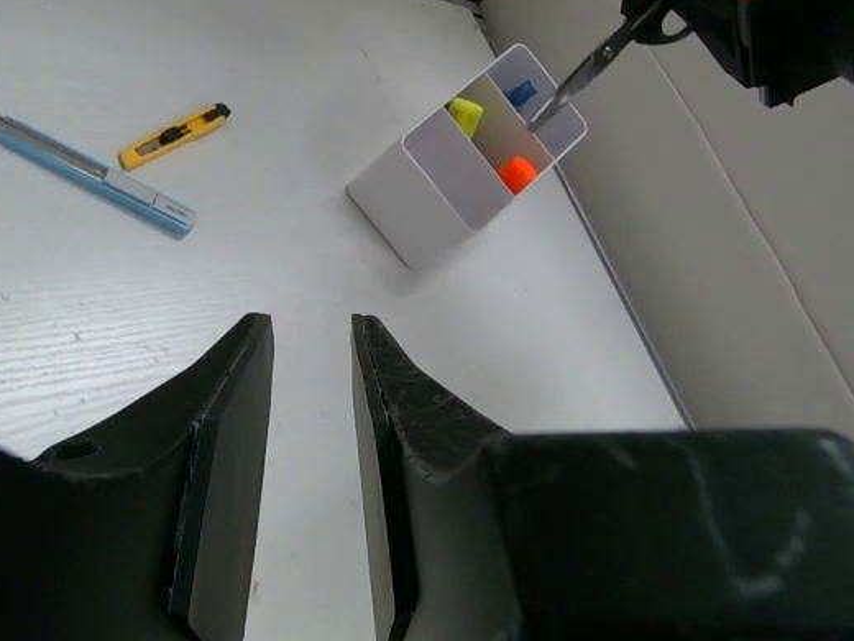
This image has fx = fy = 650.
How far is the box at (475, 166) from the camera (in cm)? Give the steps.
Actual span ≈ 9.3 cm
Endpoints: (432, 114), (507, 205)
Span in pixels = sqrt((507 - 432)^2 + (205 - 114)^2) = 118 px
Distance from the camera = focal length * actual span / span in pixels = 650 * 9.3 / 118 = 51.2 cm
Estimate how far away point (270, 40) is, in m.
0.560
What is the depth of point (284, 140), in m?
0.512
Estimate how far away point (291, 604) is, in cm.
34.6
